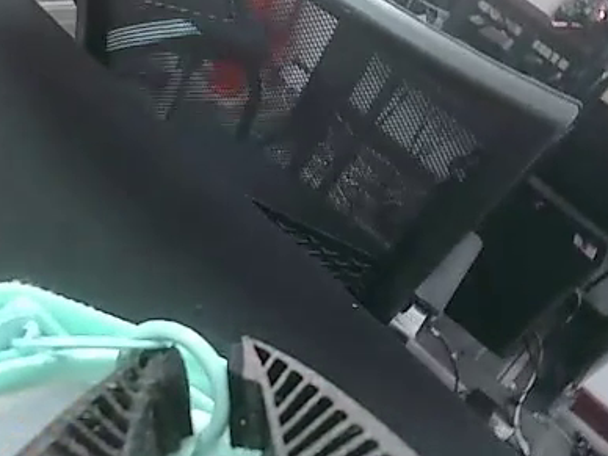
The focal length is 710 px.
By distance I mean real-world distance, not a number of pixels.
Please determine how far apart the spot at 96,365 and the spot at 539,137 are. Roughly is fine.
Roughly 50 cm
How far is the spot at 488,71 from where the picture was taken? Roughly is fine.
Roughly 56 cm
For the log: distance between the spot at 488,71 and the spot at 60,101? Roughly is fine.
Roughly 33 cm
From the camera, how far is the spot at 539,137? Roughly is fine.
Roughly 57 cm
